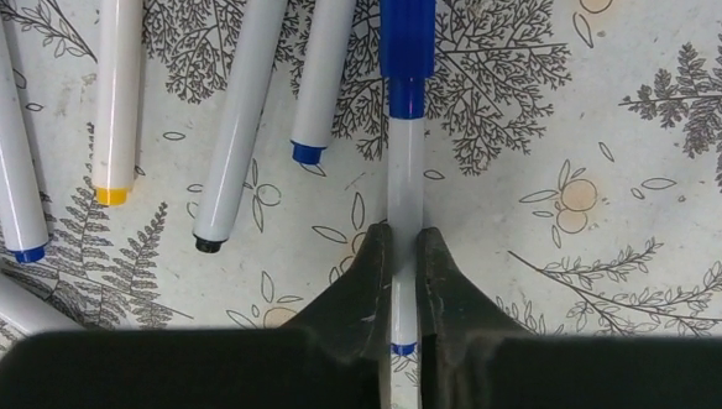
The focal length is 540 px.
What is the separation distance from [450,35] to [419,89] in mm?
18

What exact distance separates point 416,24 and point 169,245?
95 millimetres

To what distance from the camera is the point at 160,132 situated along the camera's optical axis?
0.148 meters

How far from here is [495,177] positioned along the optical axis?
0.472ft

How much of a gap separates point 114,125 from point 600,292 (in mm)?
142

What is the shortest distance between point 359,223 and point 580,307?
7.1cm

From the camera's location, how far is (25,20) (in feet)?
0.459

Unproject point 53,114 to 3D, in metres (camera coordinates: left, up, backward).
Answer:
(0.082, 0.024, -0.149)

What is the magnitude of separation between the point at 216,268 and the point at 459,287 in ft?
0.284

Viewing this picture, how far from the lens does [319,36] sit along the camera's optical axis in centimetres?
12.7

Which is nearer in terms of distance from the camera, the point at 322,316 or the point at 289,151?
the point at 322,316

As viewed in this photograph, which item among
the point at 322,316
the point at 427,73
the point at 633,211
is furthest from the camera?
the point at 633,211

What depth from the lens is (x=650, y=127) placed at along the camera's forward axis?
0.135 metres

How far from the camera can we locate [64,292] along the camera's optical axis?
170 millimetres

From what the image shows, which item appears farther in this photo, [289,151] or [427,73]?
[289,151]

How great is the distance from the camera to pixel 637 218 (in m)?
0.145

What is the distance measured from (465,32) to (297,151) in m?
0.052

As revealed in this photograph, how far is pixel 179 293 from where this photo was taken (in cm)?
16.6

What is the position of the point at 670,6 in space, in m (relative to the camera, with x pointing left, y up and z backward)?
(-0.077, 0.049, -0.123)

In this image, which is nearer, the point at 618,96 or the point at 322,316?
the point at 322,316

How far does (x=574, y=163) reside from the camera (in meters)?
0.140

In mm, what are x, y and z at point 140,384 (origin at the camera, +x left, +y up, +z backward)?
(13, -11, -35)

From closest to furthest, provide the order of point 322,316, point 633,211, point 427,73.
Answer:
1. point 322,316
2. point 427,73
3. point 633,211
